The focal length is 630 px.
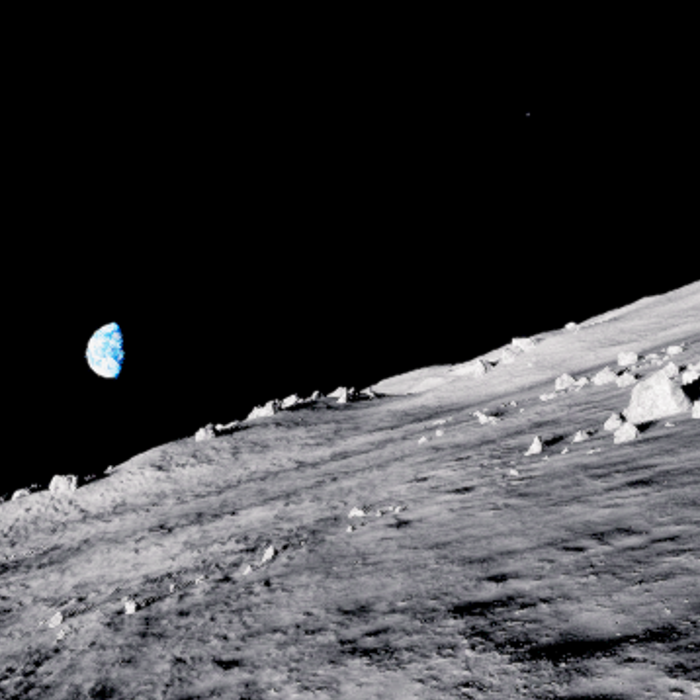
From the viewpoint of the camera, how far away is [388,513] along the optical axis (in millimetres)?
18284

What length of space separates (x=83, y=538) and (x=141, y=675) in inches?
1696

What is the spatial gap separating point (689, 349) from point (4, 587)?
43.2 m

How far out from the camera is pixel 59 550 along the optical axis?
4435 centimetres

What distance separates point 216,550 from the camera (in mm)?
22564

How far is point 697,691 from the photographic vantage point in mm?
4860

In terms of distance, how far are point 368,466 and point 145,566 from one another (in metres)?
14.4

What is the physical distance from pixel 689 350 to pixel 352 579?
34.9m

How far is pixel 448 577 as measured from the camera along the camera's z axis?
9.97 meters

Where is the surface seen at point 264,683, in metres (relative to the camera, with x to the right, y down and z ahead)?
(-1.10, 4.28, 7.94)

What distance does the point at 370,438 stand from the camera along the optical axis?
6016 cm

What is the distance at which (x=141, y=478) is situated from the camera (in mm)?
78872

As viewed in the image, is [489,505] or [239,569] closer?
[489,505]

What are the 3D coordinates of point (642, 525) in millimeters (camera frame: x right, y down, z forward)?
(4381, 2667, 9472)

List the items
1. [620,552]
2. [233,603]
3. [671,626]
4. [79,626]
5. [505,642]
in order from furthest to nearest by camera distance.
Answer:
[79,626] > [233,603] > [620,552] > [505,642] > [671,626]

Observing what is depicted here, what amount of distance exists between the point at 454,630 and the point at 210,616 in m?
6.75

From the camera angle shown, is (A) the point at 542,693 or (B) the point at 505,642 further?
(B) the point at 505,642

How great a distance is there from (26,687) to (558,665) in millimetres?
10617

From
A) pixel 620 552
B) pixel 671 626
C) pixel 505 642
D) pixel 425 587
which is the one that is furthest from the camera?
pixel 425 587

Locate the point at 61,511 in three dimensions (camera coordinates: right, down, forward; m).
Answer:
(-33.46, 18.94, 71.74)

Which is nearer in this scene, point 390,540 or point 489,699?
point 489,699

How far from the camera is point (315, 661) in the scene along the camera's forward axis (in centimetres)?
813

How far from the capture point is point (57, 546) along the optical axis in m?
48.3
